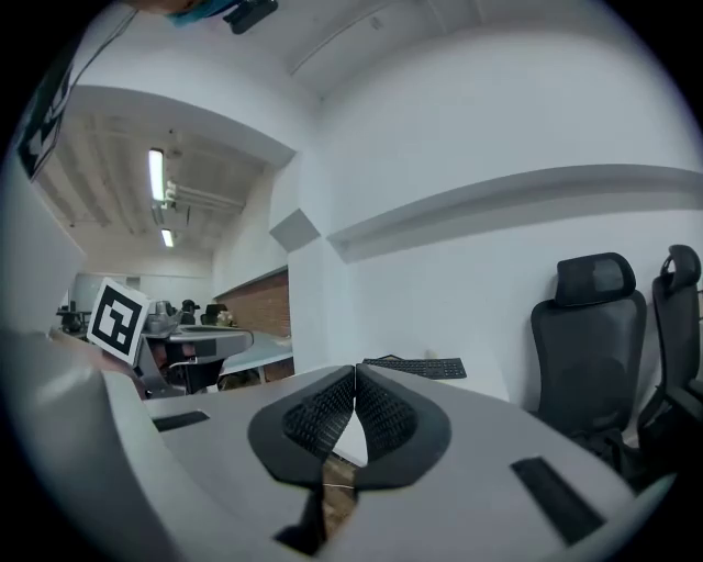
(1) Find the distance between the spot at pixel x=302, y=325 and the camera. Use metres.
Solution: ~1.136 m
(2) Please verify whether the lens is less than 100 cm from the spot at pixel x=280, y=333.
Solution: no
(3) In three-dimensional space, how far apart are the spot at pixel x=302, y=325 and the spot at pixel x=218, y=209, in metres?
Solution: ~3.702 m
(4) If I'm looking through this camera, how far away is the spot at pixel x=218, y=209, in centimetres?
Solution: ~289.4 cm
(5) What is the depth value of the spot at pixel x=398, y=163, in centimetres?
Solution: ~73.5 cm
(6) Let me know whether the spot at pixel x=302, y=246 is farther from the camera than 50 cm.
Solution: yes
